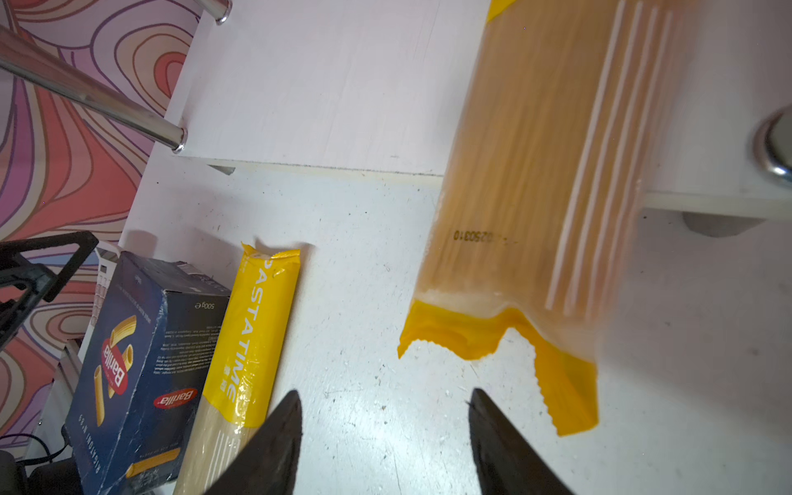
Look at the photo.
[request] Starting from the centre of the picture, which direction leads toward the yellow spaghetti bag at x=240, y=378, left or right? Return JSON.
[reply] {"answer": "left"}
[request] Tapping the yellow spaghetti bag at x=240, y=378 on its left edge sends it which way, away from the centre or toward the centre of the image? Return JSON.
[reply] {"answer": "toward the centre"}
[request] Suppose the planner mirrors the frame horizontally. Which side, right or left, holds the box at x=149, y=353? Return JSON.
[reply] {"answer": "right"}
